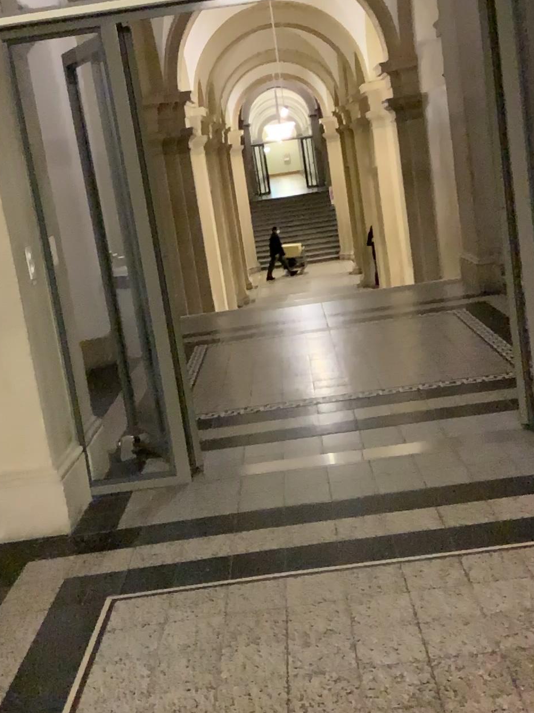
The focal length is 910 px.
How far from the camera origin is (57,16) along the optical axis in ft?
12.6

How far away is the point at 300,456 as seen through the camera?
4441 millimetres

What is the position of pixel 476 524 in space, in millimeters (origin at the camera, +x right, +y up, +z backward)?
(770, -618, -3394)

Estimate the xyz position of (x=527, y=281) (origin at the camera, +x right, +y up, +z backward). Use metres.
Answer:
(1.17, 0.34, -4.06)

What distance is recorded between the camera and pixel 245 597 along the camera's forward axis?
10.2 feet

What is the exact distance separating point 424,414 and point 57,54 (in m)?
2.59

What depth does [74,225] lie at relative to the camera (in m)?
4.72

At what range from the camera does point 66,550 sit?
3.72 meters

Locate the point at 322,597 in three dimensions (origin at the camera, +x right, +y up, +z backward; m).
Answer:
(0.18, -0.79, -3.04)

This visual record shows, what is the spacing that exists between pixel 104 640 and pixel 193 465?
1.59 m

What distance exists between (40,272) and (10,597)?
1387mm

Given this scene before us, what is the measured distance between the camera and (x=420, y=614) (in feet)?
9.31

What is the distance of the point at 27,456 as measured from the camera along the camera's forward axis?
12.8 feet

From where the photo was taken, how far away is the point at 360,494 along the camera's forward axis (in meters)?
3.85

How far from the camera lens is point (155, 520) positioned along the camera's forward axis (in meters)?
3.91
